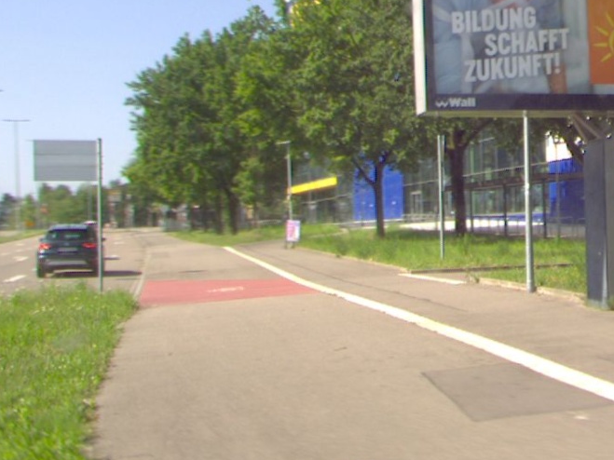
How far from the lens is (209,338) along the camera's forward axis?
445 inches

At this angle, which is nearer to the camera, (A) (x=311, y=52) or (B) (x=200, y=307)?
(B) (x=200, y=307)

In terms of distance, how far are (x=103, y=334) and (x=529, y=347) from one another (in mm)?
5136

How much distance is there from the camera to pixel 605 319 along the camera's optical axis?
10.4 meters

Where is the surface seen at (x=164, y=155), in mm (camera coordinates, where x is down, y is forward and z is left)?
(-5690, 76118, 10654)

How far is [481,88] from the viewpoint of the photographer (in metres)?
11.3

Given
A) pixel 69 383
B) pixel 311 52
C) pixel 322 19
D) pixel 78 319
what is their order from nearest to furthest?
pixel 69 383 < pixel 78 319 < pixel 322 19 < pixel 311 52

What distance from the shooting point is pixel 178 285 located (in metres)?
23.6

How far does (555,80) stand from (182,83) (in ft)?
189

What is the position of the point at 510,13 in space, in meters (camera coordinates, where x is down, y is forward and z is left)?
(-2.64, 11.27, -2.53)

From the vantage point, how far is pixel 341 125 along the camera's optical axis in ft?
135

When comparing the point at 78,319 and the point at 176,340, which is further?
the point at 78,319

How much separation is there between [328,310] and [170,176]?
64.1 meters

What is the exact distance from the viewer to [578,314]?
11.1 meters

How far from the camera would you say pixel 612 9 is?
37.7 feet

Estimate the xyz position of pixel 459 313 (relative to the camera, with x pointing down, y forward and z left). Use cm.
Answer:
(107, 1209, -201)

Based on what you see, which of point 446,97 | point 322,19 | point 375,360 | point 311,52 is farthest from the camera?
point 311,52

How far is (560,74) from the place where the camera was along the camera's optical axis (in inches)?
449

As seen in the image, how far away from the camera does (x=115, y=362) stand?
32.3ft

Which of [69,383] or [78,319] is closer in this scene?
[69,383]

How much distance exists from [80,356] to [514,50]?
6.01 m

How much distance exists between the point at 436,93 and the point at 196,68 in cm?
5980

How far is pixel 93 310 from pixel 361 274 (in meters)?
8.79
